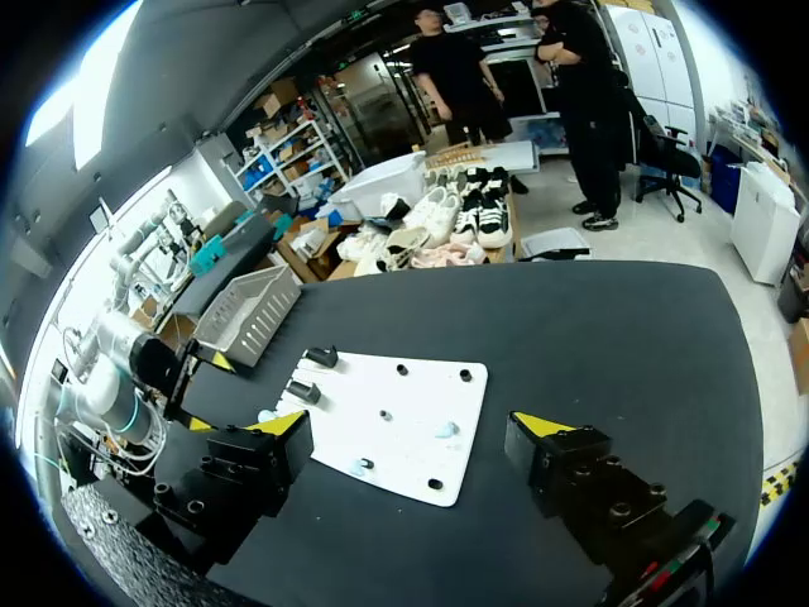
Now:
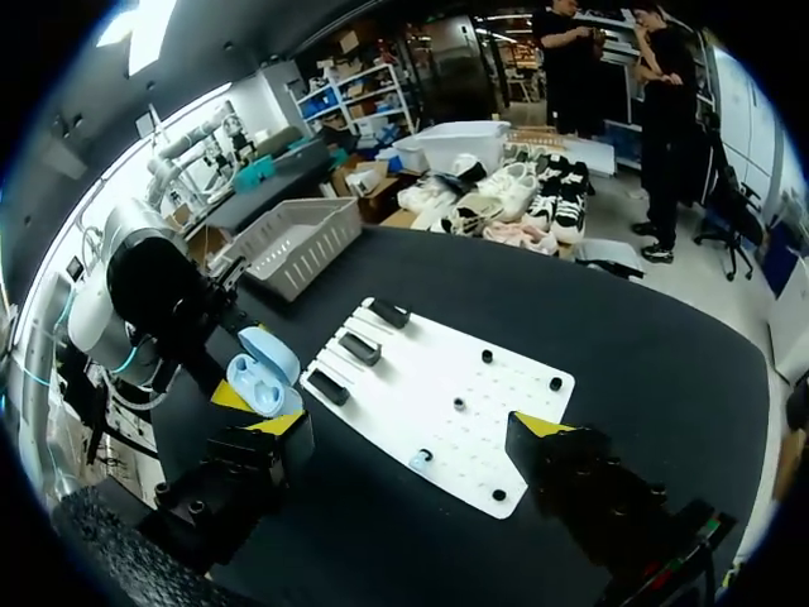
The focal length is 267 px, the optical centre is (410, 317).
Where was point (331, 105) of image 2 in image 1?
[267, 172]
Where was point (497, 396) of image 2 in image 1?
[416, 400]
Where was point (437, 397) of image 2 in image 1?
[368, 413]
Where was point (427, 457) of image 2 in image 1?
[368, 464]
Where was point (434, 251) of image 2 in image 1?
[359, 292]
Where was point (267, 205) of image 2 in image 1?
[222, 285]
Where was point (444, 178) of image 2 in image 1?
[373, 222]
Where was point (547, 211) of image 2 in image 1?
[472, 224]
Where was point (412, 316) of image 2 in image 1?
[339, 354]
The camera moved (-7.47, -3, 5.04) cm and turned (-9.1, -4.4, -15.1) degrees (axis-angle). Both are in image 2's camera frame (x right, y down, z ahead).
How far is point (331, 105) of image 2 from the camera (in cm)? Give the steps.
Same point in image 1: (267, 172)
Lens distortion: too large to triangulate
Depth ≈ 312.6 cm
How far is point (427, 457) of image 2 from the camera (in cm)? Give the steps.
Same point in image 1: (368, 464)
Lens distortion: too large to triangulate
Depth ≈ 22.4 cm
